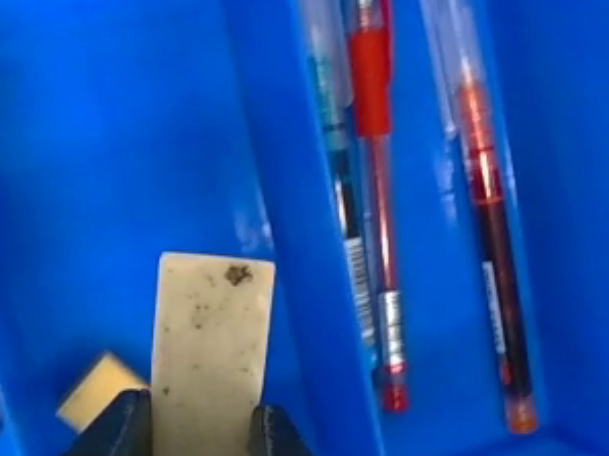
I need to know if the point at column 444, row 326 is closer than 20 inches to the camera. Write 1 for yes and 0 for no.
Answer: 1
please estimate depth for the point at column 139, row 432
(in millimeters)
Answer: roughly 119 millimeters
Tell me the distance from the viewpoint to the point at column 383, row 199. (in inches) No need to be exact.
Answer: roughly 10 inches
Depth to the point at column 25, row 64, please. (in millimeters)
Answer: roughly 218 millimeters
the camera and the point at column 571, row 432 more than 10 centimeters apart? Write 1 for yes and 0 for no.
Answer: 1
